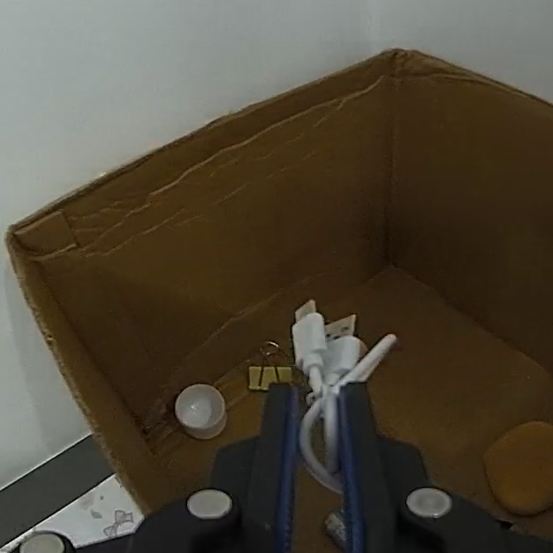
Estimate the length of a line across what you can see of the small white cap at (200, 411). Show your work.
True size ≈ 4.0 cm
Endpoints: (198, 383), (202, 439)
Apparent size = √((202 − 198)² + (439 − 383)²) = 56 px
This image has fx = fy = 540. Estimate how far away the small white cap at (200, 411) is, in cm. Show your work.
Depth = focal length × true size ÷ apparent size = 540 × 4.0 ÷ 56 = 38.6 cm
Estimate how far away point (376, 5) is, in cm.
34.6
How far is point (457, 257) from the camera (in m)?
0.410
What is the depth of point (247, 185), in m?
0.332
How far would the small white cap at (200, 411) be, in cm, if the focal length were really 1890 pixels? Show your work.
Depth = focal length × true size ÷ apparent size = 1890 × 4.0 ÷ 56 = 135.0 cm
